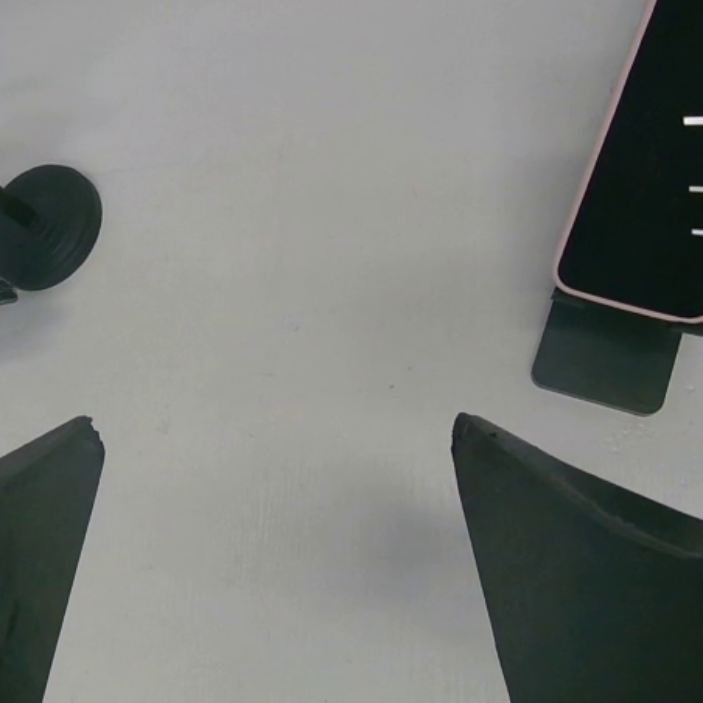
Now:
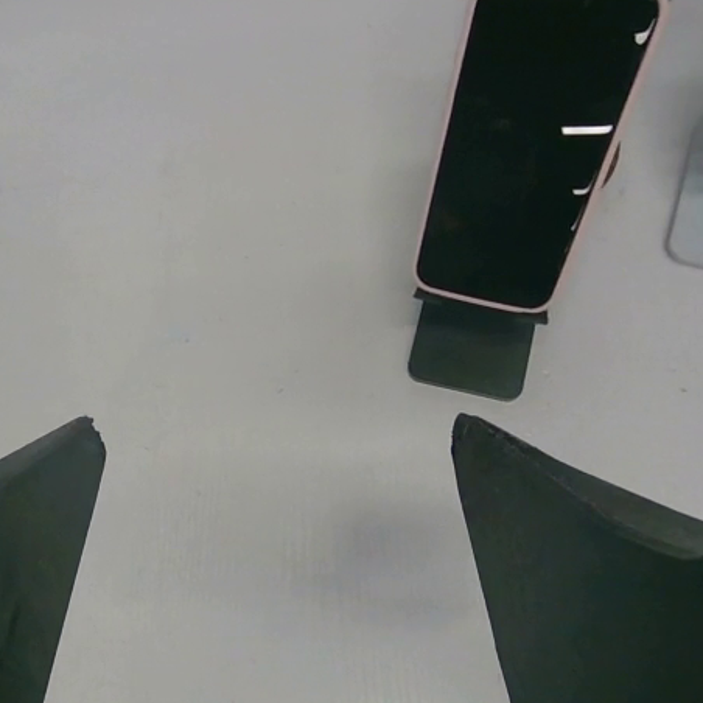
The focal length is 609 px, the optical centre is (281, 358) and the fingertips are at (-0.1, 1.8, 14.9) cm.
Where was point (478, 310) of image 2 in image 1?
[624, 316]
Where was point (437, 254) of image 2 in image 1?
[583, 254]
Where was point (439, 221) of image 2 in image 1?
[589, 220]
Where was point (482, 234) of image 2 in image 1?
[639, 235]
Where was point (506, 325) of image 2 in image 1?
[649, 335]
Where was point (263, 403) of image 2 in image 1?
[371, 399]
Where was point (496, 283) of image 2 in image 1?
[648, 289]
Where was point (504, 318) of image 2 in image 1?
[654, 326]
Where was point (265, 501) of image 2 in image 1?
[366, 498]
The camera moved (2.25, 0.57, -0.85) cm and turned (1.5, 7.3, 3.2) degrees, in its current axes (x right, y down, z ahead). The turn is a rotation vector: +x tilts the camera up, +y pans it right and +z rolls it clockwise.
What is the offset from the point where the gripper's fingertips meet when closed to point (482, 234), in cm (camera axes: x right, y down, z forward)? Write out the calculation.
Match in image 1: (639, 235)
Lens distortion: small
Without the rotation = (639, 235) rotated by (-1.5, -7.3, -3.2) degrees = (534, 242)
Parallax in x = 534 - 482 = 52 px
Pixels from centre = 534 - 281 = 253 px
Depth = (focal length · move right - pixels from centre · move ahead) / parallax = (609 · 2.25 - 253 · (-0.85)) / 52 = (1370.25 - (-215.05)) / 52 = 1585.3 / 52 = 30.5 cm
Right of the camera = (x - centre x) · depth / focal length = (482 - 281) · 30.5 / 609 = 10.1 cm
Down from the camera = (y - centre y) · depth / focal length = (234 - 358) · 30.5 / 609 = -6.2 cm
From the fingertips = (right, down, depth) - fingertips = (10.1, -6.2, 30.5) - (-0.1, 1.8, 14.9) = (10.2, -8.0, 15.6) cm
Would closing now pinch that exact spot? no
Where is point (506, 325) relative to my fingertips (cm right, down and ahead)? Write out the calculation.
Match in image 1: (649, 335)
Lens distortion: small
Without the rotation = (649, 335) rotated by (-1.5, -7.3, -3.2) degrees = (549, 335)
Parallax in x = 549 - 506 = 43 px
Pixels from centre = 549 - 281 = 268 px
Depth = (focal length · move right - pixels from centre · move ahead) / parallax = (609 · 2.25 - 268 · (-0.85)) / 43 = (1370.25 - (-227.8)) / 43 = 1598.05 / 43 = 37.2 cm
Right of the camera = (x - centre x) · depth / focal length = (506 - 281) · 37.2 / 609 = 13.7 cm
Down from the camera = (y - centre y) · depth / focal length = (325 - 358) · 37.2 / 609 = -2.0 cm
From the fingertips = (right, down, depth) - fingertips = (13.7, -2.0, 37.2) - (-0.1, 1.8, 14.9) = (13.8, -3.8, 22.3) cm
Would closing now pinch that exact spot? no
